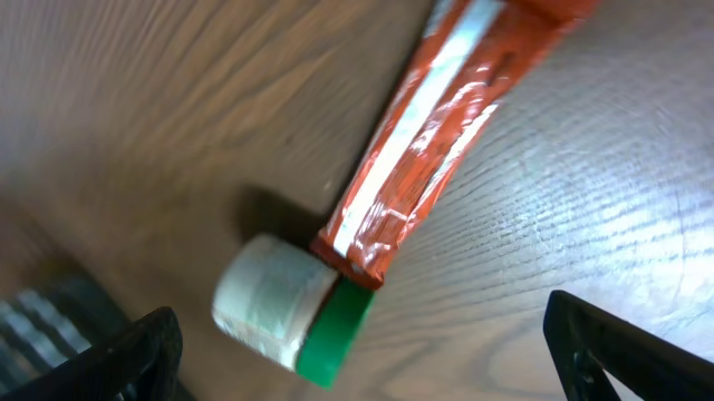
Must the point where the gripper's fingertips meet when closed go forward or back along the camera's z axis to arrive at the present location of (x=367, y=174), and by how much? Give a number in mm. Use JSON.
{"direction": "forward", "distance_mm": 91}

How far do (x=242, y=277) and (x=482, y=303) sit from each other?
14.1 centimetres

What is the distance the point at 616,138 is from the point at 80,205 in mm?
425

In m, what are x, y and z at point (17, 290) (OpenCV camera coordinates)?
(-0.508, 0.138, 0.541)

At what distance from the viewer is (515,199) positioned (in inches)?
6.97

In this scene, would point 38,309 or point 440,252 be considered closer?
point 440,252

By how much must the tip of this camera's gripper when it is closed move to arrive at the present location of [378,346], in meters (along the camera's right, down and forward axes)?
(0.019, 0.076, 0.175)

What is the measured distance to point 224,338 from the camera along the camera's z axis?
357 mm

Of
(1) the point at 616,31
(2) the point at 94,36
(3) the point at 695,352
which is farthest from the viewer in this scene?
(2) the point at 94,36

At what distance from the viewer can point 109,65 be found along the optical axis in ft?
0.80

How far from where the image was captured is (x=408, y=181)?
0.18 meters

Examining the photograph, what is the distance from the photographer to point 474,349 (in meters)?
0.23

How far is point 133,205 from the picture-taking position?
0.31 meters

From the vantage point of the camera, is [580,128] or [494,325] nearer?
[580,128]

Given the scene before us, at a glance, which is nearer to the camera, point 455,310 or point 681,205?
point 681,205

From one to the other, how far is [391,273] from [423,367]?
0.09 meters

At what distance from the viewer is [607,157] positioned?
153 millimetres

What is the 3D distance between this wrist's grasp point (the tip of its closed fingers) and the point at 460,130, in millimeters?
104

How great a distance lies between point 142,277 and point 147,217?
0.09 metres

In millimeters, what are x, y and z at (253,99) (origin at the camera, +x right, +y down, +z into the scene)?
(-58, -58, 211)

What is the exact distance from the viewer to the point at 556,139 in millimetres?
157

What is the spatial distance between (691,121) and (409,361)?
21.5 centimetres

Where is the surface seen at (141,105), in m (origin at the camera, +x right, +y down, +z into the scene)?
(-0.148, -0.065, 0.250)

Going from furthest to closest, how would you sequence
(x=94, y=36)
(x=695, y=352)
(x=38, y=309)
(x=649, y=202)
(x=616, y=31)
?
(x=38, y=309) > (x=94, y=36) > (x=695, y=352) > (x=649, y=202) > (x=616, y=31)

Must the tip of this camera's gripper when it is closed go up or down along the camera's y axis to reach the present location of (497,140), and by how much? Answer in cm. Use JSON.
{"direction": "up", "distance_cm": 6.2}

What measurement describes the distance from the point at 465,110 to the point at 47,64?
1.009 ft

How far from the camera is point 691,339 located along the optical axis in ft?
0.57
